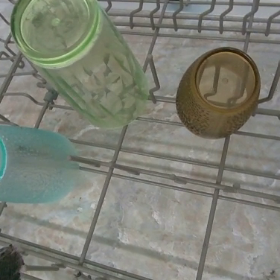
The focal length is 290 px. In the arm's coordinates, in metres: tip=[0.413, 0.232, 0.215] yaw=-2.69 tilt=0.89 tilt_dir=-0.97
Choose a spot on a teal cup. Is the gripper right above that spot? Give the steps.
Teal cup: pixel (9, 164)
Where the gripper would land: (199, 278)
Gap right in the image ≈ -0.131 m
Gap up in the image ≈ 0.079 m
Image right, in the arm's axes = (cos(yaw), sin(yaw)) = (cos(-2.69), sin(-2.69)) = (-0.900, -0.436)
Image up, in the arm's axes = (-sin(yaw), cos(yaw)) = (0.436, -0.900)
Move = gap right × image right + gap up × image up = -0.131 × (-0.900, -0.436) + 0.079 × (0.436, -0.900) = (0.152, -0.014) m
New position = tip + move = (0.413, 0.232) + (0.152, -0.014) = (0.565, 0.218) m
Length of the move = √(0.152² + (-0.014)²) = 0.153 m
Lined up (within 0.02 m)? 0.153 ≥ 0.02, so no
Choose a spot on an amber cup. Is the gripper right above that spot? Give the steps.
Amber cup: pixel (219, 91)
Where the gripper would land: (199, 278)
Gap right in the image ≈ 0.030 m
Gap up in the image ≈ 0.124 m
Image right, in the arm's axes = (cos(yaw), sin(yaw)) = (cos(-2.69), sin(-2.69)) = (-0.900, -0.436)
Image up, in the arm's axes = (-sin(yaw), cos(yaw)) = (0.436, -0.900)
Move = gap right × image right + gap up × image up = 0.030 × (-0.900, -0.436) + 0.124 × (0.436, -0.900) = (0.027, -0.125) m
New position = tip + move = (0.413, 0.232) + (0.027, -0.125) = (0.440, 0.107) m
Length of the move = √(0.027² + (-0.125)²) = 0.128 m
Lined up (within 0.02 m)? 0.128 ≥ 0.02, so no
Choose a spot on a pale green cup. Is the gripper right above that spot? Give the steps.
Pale green cup: pixel (87, 48)
Where the gripper would land: (199, 278)
Gap right in the image ≈ -0.053 m
Gap up in the image ≈ 0.137 m
Image right, in the arm's axes = (cos(yaw), sin(yaw)) = (cos(-2.69), sin(-2.69)) = (-0.900, -0.436)
Image up, in the arm's axes = (-sin(yaw), cos(yaw)) = (0.436, -0.900)
Move = gap right × image right + gap up × image up = -0.053 × (-0.900, -0.436) + 0.137 × (0.436, -0.900) = (0.107, -0.100) m
New position = tip + move = (0.413, 0.232) + (0.107, -0.100) = (0.520, 0.132) m
Length of the move = √(0.107² + (-0.100)²) = 0.146 m
Lined up (within 0.02 m)? 0.146 ≥ 0.02, so no
